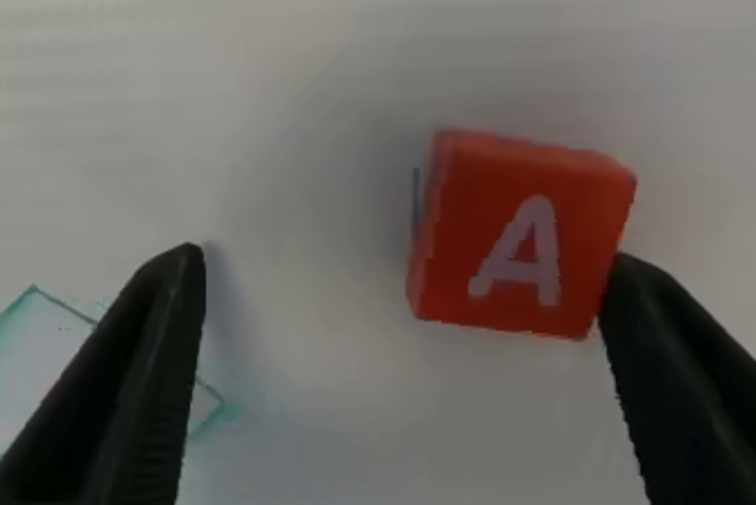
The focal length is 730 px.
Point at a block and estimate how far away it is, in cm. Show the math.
Pixel: (523, 202)
Edge pixels: (416, 220), (615, 254)
Size in pixels = √((615 − 416)² + (254 − 220)²) = 202 px
Actual size ≈ 3.2 cm
Depth = focal length × actual size / size in pixels = 730 × 3.2 / 202 = 11.6 cm
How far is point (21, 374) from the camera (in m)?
0.138
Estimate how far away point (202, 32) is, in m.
0.115
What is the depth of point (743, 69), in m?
0.120
